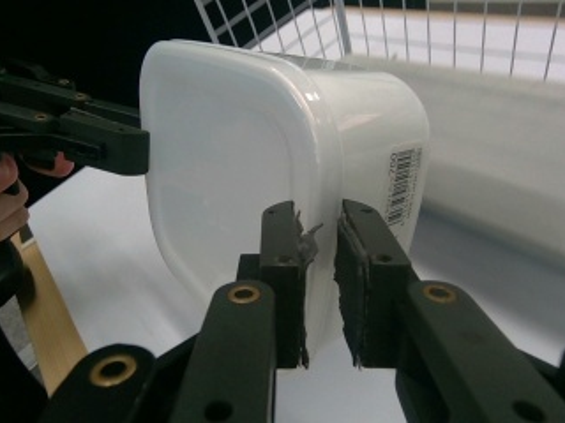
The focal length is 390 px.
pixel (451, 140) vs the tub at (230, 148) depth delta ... 13.5 centimetres
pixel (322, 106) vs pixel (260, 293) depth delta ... 3.9 centimetres
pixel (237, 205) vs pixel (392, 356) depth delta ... 8.7 centimetres
